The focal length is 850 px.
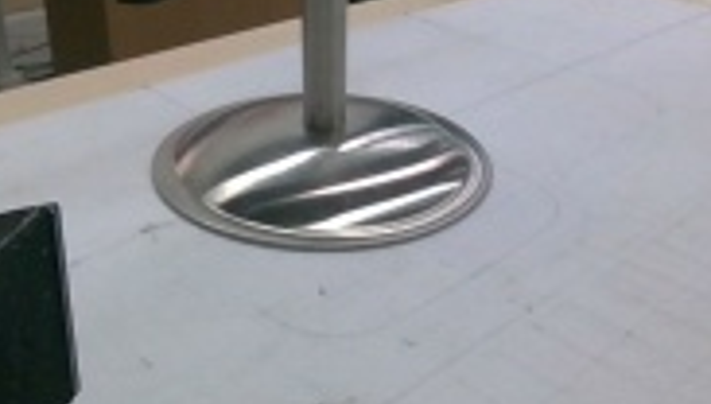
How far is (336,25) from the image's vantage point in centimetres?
34.8

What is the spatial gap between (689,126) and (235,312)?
0.878ft

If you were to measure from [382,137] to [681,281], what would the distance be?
0.145 m

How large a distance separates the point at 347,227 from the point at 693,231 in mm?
140

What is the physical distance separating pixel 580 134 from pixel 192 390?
0.250 metres

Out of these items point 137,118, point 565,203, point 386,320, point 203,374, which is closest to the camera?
point 203,374

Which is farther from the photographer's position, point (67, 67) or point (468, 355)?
point (67, 67)

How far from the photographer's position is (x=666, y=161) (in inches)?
15.44

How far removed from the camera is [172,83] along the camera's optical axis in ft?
1.509

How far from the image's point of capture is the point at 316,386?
9.93 inches

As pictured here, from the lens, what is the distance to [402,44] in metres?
0.527

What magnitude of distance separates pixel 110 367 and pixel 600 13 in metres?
0.460

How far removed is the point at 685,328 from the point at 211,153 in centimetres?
20.4

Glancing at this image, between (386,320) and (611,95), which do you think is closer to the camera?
(386,320)

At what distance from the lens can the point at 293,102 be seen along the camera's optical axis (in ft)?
1.346

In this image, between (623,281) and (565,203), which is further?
(565,203)

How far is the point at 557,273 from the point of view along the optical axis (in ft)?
1.011

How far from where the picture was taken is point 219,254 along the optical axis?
1.028 ft

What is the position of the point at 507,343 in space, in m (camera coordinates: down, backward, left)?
(0.046, -0.273, -0.049)

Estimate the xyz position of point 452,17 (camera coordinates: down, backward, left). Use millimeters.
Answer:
(-127, -579, -67)

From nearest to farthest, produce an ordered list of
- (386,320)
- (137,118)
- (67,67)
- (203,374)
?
(203,374)
(386,320)
(137,118)
(67,67)

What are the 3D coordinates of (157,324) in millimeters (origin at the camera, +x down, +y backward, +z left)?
(40, -275, 64)

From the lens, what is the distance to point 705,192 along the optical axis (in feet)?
1.207
